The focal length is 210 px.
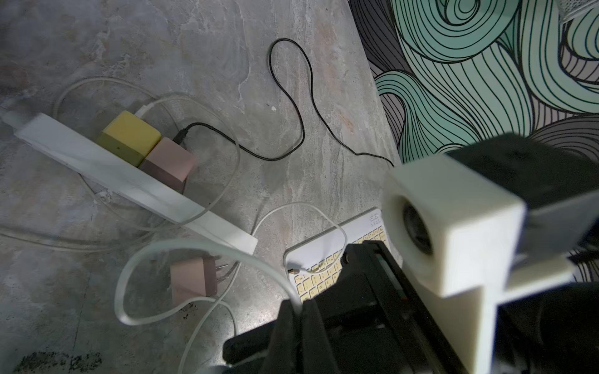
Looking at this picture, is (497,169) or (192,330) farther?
(192,330)

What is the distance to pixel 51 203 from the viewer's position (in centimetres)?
20.1

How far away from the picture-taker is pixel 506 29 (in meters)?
0.382

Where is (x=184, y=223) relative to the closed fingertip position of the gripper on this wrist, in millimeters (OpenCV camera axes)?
(-114, -19, 118)

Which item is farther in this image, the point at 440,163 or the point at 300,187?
the point at 300,187

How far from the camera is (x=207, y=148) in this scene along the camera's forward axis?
0.282 metres

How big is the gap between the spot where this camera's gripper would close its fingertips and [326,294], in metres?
0.029

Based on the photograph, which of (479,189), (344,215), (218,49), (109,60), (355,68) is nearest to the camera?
(479,189)

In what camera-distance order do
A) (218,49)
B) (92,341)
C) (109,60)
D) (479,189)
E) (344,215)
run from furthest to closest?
(344,215) > (218,49) > (109,60) > (92,341) > (479,189)

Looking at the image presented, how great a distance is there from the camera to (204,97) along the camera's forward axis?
29.1 centimetres

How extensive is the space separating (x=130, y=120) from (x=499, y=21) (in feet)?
2.012

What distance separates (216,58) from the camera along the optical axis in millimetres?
309

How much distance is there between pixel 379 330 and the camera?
0.099m

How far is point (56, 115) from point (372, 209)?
474 millimetres

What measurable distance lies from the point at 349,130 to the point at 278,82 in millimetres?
173

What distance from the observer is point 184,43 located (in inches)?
11.32

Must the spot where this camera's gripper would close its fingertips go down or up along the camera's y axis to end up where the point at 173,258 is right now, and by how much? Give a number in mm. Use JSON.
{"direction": "down", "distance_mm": 24}

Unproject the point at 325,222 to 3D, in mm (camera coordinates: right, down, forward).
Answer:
(52, 53, 368)

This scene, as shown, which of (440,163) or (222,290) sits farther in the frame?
(222,290)

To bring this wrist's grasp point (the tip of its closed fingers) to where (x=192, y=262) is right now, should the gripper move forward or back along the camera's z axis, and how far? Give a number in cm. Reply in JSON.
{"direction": "forward", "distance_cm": 13.9}

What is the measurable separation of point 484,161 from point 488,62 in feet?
1.700

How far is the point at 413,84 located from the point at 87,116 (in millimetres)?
618

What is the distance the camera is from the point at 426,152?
0.549 m

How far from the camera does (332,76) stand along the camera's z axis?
43.7 centimetres

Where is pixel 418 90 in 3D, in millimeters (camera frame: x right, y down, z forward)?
(304, -231, 516)

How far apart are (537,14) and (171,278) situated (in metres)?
0.661

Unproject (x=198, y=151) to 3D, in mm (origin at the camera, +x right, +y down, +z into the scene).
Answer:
(-127, -48, 276)
